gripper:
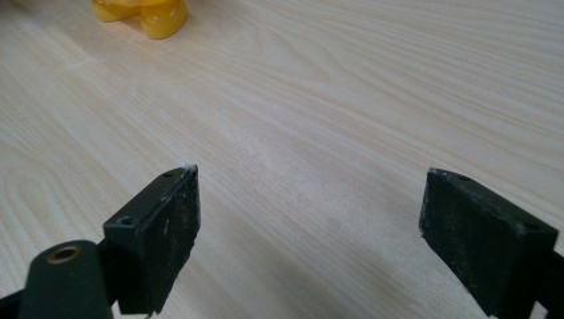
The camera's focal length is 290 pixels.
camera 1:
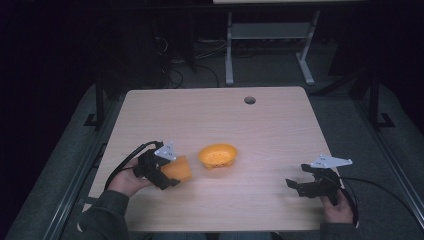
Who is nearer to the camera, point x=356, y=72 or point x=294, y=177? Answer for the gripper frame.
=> point x=294, y=177
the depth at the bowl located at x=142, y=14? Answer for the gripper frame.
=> 21.8 centimetres
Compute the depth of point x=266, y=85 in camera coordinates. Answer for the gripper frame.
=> 18.9 centimetres
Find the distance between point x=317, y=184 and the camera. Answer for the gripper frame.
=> 14.8 centimetres
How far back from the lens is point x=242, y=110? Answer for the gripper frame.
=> 18.0 centimetres
